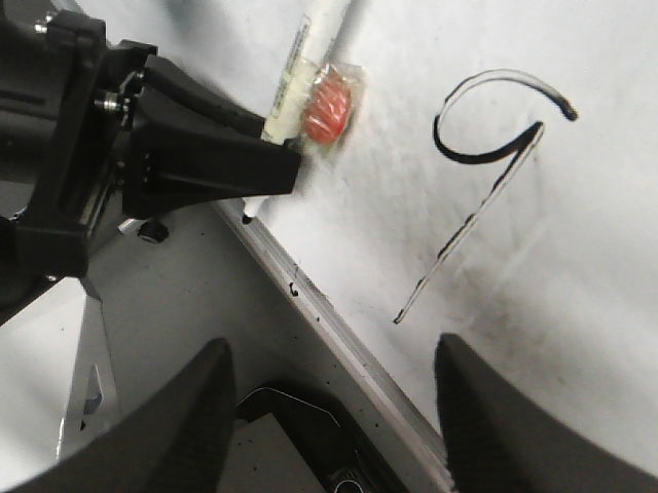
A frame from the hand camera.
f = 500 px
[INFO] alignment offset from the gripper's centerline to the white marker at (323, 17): Left 0.3 cm; up 8.1 cm.
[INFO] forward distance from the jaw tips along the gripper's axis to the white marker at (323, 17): 11.4 cm.
